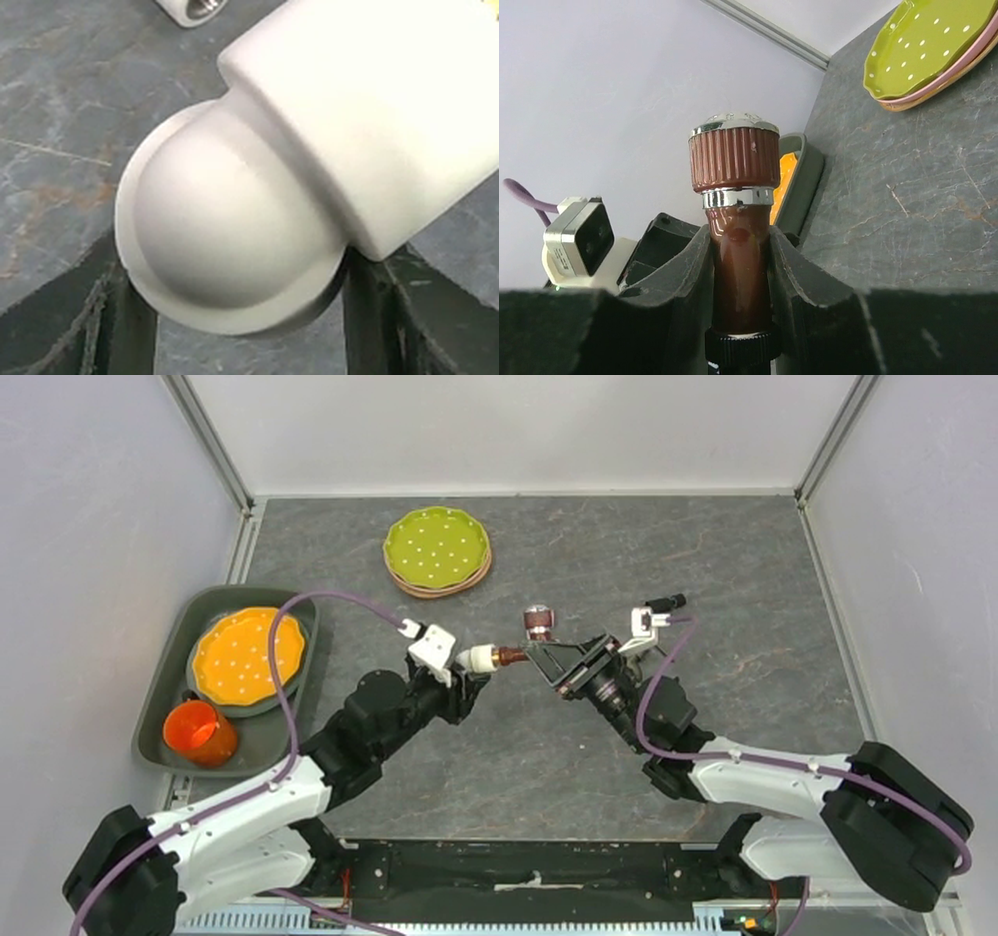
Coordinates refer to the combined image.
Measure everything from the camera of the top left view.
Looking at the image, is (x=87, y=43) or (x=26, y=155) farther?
(x=87, y=43)

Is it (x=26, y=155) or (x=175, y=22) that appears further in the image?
(x=175, y=22)

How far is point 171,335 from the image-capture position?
30.0 cm

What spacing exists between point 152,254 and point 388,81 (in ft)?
0.138

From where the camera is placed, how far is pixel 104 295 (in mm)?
99

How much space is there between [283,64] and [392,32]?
14mm

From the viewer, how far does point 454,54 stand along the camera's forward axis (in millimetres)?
90

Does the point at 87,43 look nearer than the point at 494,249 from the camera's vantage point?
No

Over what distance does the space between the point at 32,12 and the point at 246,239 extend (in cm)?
29.1

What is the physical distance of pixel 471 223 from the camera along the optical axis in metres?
0.327

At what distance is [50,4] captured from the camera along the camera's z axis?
1.177ft

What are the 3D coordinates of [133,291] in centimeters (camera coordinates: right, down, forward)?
(-1.6, 1.5, 10.9)

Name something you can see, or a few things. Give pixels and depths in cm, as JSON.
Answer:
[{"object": "white elbow", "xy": [359, 114], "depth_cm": 9.2}]

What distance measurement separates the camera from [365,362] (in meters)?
0.112

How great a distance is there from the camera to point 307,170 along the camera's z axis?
96 millimetres

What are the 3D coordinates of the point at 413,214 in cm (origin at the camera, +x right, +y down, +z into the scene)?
(2.1, 0.3, 9.7)

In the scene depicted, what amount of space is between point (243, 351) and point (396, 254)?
19.5 centimetres

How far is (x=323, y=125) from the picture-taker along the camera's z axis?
93mm
